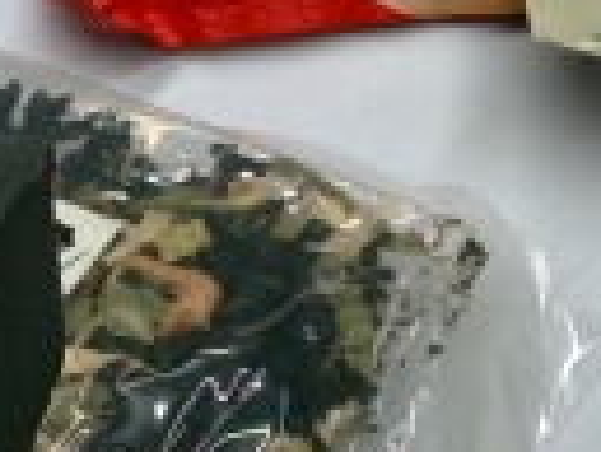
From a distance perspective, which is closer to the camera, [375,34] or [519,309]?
[519,309]

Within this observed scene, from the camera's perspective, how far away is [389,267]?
0.620 ft

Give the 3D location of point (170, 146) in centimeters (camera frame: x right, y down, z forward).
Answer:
(-2.7, -1.6, 20.6)

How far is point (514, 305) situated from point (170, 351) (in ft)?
0.237

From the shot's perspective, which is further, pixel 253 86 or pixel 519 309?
pixel 253 86

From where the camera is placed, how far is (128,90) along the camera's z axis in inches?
9.40

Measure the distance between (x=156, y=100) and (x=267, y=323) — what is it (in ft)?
0.277

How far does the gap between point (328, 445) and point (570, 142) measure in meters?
0.107

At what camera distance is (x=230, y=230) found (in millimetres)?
188

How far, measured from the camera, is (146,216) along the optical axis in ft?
0.616

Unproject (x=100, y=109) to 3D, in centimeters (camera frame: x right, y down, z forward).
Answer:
(-4.2, -2.4, 21.3)

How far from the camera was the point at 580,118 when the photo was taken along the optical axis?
240 mm

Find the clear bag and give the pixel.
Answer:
[193,440]

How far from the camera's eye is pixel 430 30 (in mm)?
259

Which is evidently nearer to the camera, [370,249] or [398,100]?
[370,249]

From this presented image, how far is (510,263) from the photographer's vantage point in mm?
207

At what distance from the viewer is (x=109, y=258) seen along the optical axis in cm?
17.8

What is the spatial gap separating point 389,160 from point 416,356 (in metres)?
0.062
